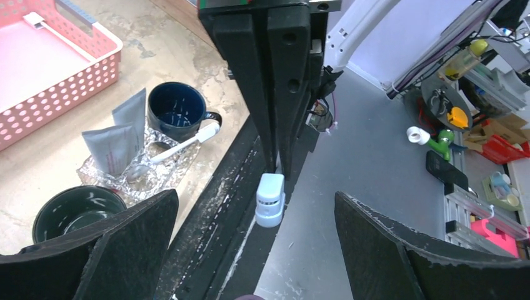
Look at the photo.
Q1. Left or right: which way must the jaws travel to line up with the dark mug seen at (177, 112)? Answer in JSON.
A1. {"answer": "left"}

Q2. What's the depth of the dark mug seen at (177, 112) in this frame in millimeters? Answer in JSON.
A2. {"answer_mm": 497}

